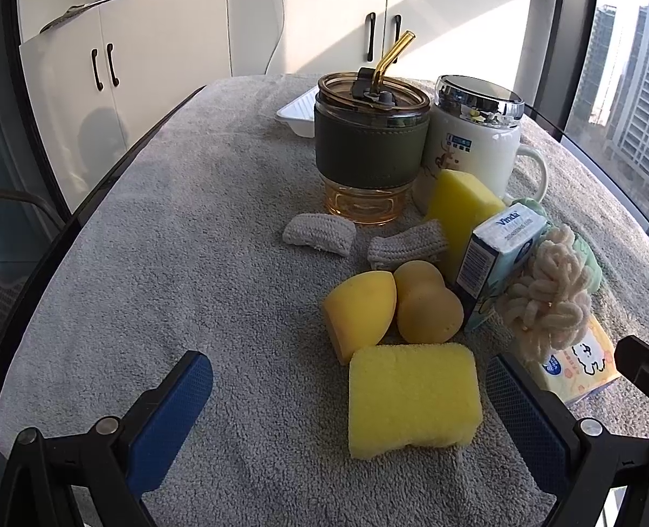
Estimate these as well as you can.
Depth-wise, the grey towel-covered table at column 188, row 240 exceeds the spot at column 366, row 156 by four centimetres.
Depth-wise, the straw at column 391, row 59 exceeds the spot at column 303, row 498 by seven centimetres.
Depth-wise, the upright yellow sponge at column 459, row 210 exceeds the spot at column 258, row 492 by seven centimetres.
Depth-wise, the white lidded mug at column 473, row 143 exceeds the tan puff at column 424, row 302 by four centimetres.
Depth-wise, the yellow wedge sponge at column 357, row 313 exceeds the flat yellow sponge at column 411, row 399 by three centimetres.
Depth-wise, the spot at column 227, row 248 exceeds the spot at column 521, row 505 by fourteen centimetres.
